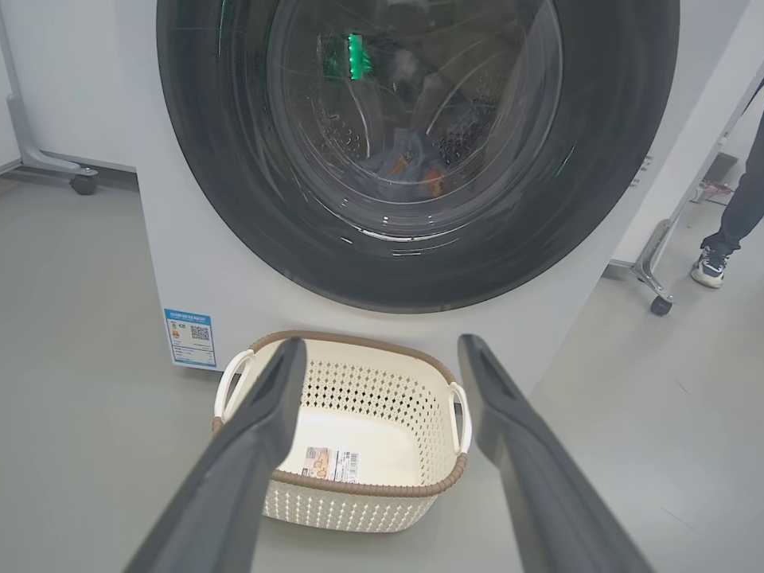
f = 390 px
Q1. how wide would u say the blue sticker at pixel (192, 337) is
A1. 6.4 centimeters

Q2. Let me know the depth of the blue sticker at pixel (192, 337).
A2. 53.2 centimeters

